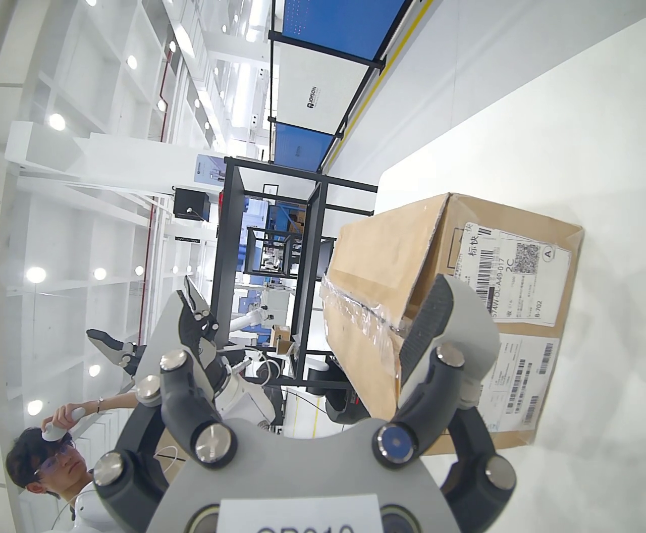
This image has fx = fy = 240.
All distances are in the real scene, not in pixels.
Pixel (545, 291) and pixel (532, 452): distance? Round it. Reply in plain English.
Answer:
The distance of pixel (545, 291) from pixel (532, 452) is about 18 centimeters.
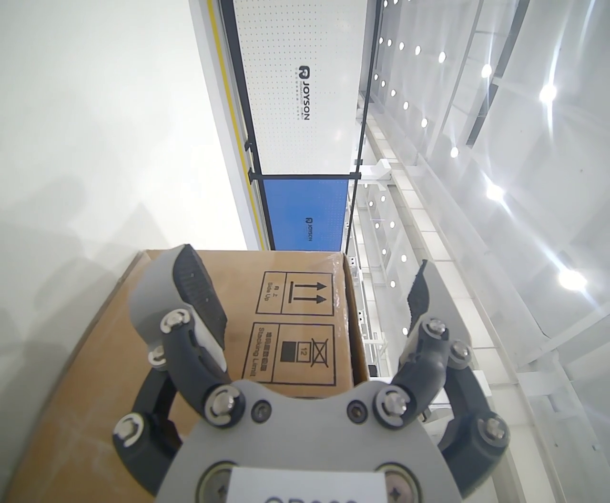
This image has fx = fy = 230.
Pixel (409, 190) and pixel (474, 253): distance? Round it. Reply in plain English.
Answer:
The distance of pixel (409, 190) from pixel (474, 253) is about 411 centimeters.
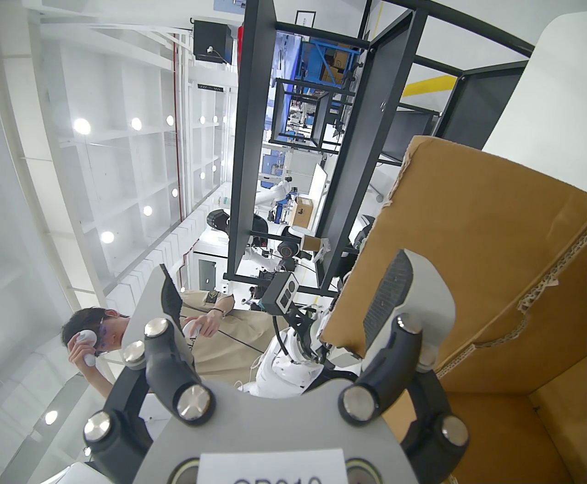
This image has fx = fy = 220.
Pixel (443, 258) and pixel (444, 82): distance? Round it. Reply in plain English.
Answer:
The distance of pixel (443, 258) from pixel (444, 82) is about 155 centimeters.
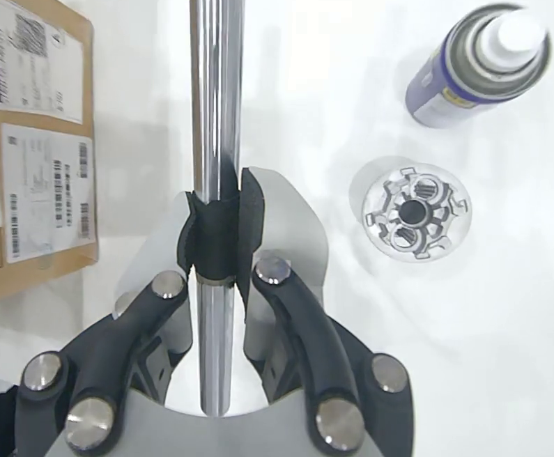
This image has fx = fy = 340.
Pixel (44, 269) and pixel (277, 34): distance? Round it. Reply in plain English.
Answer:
The distance of pixel (44, 269) from pixel (277, 34) is about 27 centimeters.
